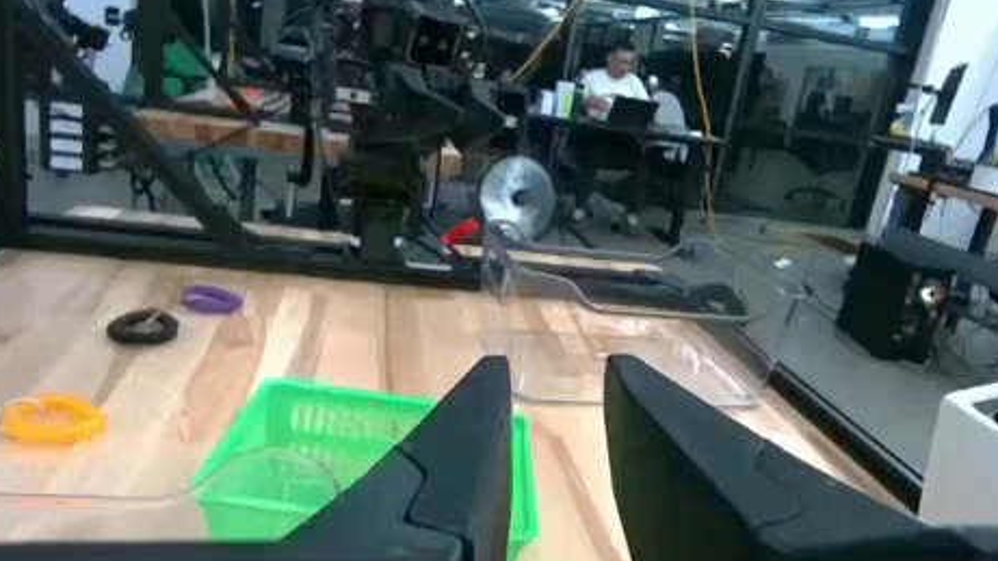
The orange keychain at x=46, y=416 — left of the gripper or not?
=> yes
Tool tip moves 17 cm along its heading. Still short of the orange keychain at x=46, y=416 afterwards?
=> yes
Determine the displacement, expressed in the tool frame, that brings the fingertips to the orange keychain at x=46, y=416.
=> 28.9 cm left; 17.7 cm down; 27.1 cm forward
